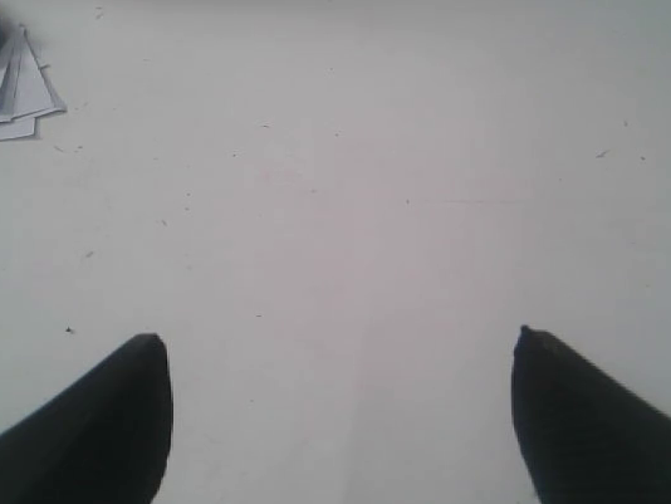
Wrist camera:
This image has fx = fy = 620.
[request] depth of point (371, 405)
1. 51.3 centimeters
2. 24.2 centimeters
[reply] 2.
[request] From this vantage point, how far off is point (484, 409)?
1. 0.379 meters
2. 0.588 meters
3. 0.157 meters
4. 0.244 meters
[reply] 4.
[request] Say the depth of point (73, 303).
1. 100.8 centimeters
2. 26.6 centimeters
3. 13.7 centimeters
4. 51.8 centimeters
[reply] 2.
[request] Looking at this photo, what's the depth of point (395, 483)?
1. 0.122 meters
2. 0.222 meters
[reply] 2.
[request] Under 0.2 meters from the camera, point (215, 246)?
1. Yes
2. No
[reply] 2.
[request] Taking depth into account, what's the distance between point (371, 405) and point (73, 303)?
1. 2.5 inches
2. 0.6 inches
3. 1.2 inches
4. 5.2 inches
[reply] 4.
